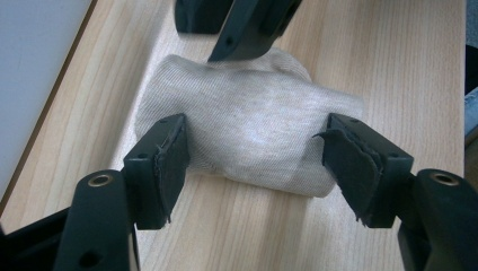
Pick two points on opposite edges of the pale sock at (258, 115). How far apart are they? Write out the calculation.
True size ≈ 6.6 cm
Opposite edges: (145, 90), (322, 130)
Size in the image = √((322 - 145)² + (130 - 90)²) = 181 px
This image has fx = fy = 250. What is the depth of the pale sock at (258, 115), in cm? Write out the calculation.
Depth = focal length × true size / size in the image = 250 × 6.6 / 181 = 9.1 cm
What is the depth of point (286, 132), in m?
0.098
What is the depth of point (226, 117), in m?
0.093
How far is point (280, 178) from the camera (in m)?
0.104
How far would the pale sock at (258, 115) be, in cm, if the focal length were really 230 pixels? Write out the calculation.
Depth = focal length × true size / size in the image = 230 × 6.6 / 181 = 8.4 cm
